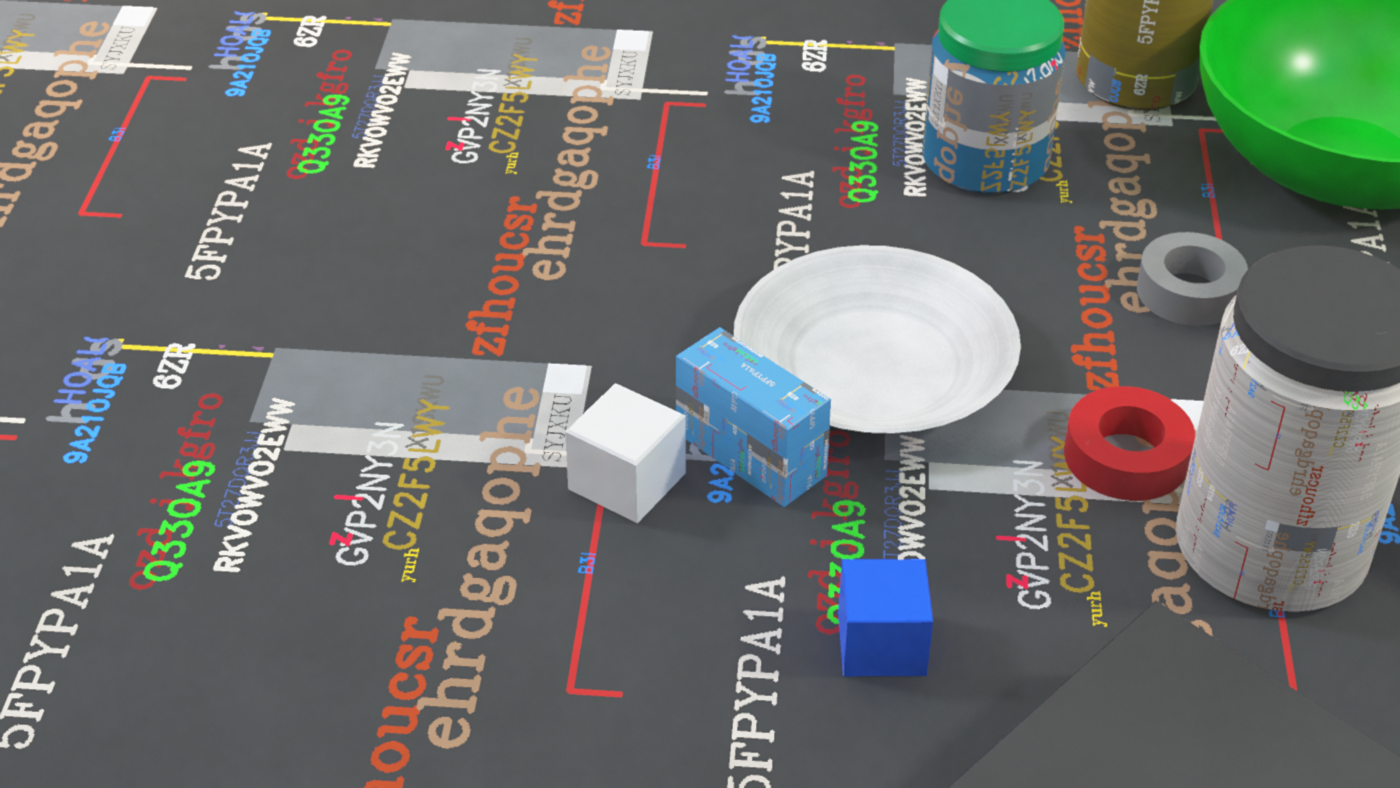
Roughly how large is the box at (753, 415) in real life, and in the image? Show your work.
Actual size ~ 8.7 cm
Edges: (676, 362), (826, 466)
Size in the image = sqrt((826 - 676)**2 + (466 - 362)**2) = 183 px
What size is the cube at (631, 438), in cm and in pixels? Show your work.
Actual size ~ 5.4 cm
Edges: (600, 503), (650, 400)
Size in the image = sqrt((650 - 600)**2 + (503 - 400)**2) = 114 px
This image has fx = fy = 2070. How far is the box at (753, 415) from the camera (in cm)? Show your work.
Depth = focal length * actual size / size in the image = 2070 * 8.7 / 183 = 98.4 cm
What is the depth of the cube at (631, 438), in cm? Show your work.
Depth = focal length * actual size / size in the image = 2070 * 5.4 / 114 = 98.1 cm
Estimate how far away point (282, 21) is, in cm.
129.7
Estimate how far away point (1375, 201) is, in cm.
111.3
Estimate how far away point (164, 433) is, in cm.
102.1
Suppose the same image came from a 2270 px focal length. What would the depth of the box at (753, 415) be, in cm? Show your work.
Depth = focal length * actual size / size in the image = 2270 * 8.7 / 183 = 107.9 cm
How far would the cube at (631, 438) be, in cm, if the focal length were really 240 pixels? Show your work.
Depth = focal length * actual size / size in the image = 240 * 5.4 / 114 = 11.4 cm
